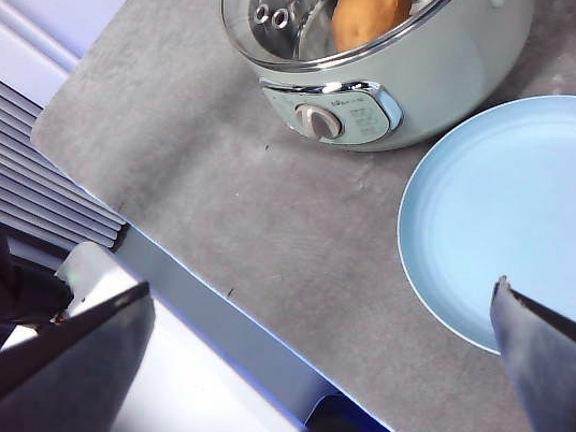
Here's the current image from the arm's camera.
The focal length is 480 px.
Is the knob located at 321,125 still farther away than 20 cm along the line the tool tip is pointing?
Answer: yep
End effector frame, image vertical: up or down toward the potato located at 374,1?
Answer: I'd say up.
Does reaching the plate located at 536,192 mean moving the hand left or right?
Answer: Should be right.
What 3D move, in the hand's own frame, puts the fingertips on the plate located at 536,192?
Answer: It's 16.1 cm right, 5.5 cm down and 23.0 cm forward in the gripper's frame.
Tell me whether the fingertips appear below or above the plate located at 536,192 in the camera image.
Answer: In the camera image, the fingertips are below the plate located at 536,192.
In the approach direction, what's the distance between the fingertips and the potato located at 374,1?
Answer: 30.9 cm from the fingertips.
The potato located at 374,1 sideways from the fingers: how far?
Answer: 4.1 cm right or so.
